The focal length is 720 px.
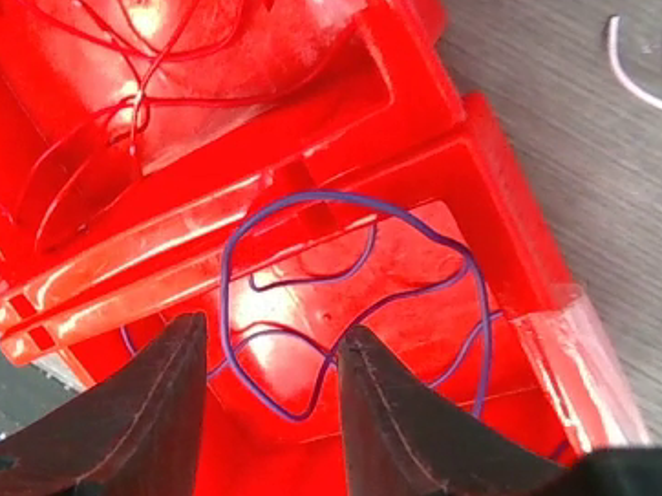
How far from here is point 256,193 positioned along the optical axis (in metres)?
0.147

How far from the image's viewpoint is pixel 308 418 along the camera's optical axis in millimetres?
273

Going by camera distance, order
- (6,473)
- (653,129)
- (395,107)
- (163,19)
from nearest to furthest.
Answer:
(6,473) < (395,107) < (653,129) < (163,19)

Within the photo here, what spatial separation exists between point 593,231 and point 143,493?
0.551ft

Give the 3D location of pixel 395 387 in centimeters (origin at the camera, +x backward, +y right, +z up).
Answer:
(-10.6, 0.9, -2.0)

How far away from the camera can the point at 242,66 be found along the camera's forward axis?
0.217m

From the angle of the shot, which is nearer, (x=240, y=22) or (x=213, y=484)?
(x=240, y=22)

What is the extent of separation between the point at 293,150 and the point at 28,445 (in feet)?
0.264

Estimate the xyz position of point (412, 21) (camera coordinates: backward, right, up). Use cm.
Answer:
(-12.5, 1.4, 3.9)

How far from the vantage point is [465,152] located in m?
0.131

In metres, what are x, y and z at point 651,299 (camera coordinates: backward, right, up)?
(-0.218, 0.095, -0.015)

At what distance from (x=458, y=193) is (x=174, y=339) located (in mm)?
59

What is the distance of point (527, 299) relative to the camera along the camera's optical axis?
0.141 m

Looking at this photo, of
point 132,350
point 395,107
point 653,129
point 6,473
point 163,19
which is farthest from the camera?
point 132,350

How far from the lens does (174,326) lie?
0.456 feet

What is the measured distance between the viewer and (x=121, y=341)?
253 millimetres

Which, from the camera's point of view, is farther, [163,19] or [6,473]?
[163,19]

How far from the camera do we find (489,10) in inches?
7.62

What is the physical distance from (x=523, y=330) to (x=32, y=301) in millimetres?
122

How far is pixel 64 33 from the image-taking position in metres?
0.227

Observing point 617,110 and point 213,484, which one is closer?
point 617,110

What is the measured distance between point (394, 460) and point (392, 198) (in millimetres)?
69

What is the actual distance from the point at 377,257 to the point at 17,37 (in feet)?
0.462
